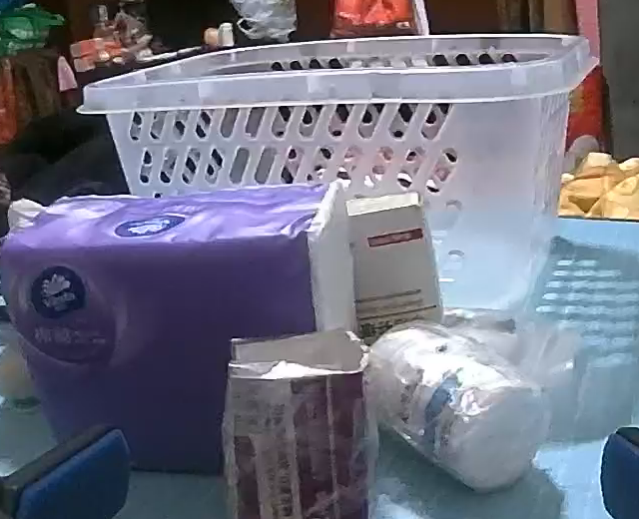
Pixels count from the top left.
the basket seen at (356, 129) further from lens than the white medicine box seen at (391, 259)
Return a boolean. True
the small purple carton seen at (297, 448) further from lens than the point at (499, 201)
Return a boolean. False
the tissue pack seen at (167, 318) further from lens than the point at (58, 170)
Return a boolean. False
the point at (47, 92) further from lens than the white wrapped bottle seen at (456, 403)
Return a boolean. True
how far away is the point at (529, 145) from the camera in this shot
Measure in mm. That's 338 millimeters.
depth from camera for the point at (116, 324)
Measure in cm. 24.5 centimeters.
